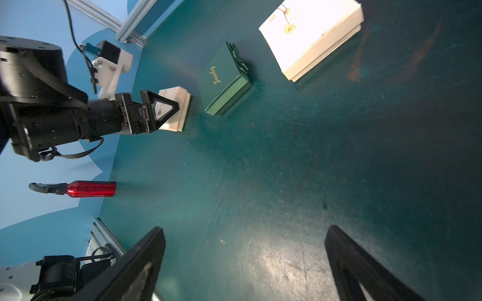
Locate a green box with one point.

(221, 85)

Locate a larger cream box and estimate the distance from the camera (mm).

(310, 34), 184 millimetres

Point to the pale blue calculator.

not in view

